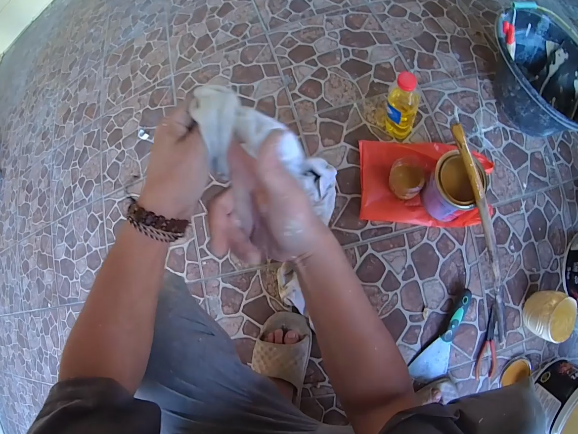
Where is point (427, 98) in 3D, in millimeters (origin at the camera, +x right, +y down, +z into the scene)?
(317, -262, 592)

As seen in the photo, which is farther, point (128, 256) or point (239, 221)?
point (239, 221)

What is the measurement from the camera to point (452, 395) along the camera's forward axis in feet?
1.572

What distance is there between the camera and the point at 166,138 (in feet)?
0.740

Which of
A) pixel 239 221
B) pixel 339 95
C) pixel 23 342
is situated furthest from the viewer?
pixel 23 342

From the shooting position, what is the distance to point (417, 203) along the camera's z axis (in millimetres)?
572

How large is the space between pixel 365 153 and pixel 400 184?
9.7cm

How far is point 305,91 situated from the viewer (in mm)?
662

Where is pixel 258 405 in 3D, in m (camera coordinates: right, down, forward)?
(-0.030, 0.234, 0.327)

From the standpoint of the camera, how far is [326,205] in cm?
54.7

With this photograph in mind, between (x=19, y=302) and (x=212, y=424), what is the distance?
1118 millimetres

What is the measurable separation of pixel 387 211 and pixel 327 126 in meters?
0.221

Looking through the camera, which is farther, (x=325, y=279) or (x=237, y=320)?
(x=237, y=320)

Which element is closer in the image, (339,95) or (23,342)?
(339,95)

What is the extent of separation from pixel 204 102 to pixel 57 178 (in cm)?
96.8

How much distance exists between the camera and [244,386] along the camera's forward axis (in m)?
0.321

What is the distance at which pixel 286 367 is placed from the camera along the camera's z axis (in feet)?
1.702

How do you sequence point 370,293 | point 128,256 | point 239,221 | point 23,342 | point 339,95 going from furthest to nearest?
1. point 23,342
2. point 339,95
3. point 370,293
4. point 239,221
5. point 128,256

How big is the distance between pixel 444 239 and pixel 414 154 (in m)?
0.174

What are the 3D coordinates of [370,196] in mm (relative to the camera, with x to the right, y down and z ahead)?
(161, -40, 583)

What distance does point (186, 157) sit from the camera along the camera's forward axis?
22.6 cm

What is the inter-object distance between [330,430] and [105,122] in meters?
1.003

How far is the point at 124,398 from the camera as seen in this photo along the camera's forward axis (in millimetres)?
217
